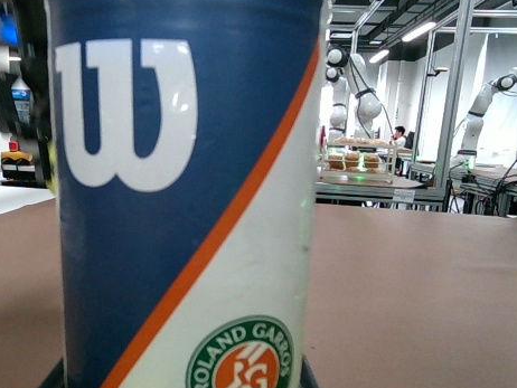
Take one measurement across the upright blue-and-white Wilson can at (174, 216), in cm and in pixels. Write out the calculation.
Physical size ~ 6.2 cm
Opposite edges: (59, 216), (311, 216)
Size in pixels = 311 - 59 = 252 px
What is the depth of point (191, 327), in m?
0.098
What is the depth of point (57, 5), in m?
0.095
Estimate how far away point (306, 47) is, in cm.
9.5
